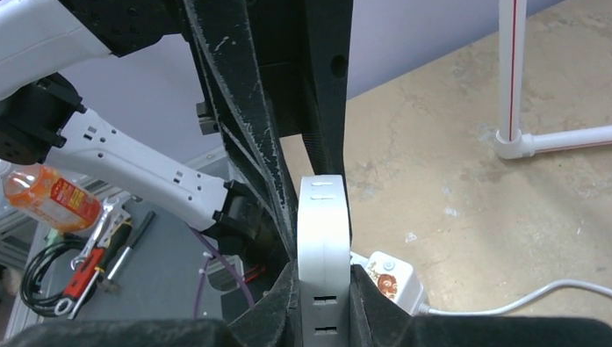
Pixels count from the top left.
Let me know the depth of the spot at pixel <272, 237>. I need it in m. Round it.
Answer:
Somewhere near 0.58 m.
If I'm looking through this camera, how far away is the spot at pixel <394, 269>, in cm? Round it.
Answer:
Maybe 43 cm.
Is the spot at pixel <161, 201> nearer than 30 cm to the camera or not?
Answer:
no
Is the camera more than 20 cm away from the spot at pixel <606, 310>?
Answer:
yes
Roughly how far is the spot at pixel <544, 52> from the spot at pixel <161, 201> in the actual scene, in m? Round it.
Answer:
I get 0.66 m.
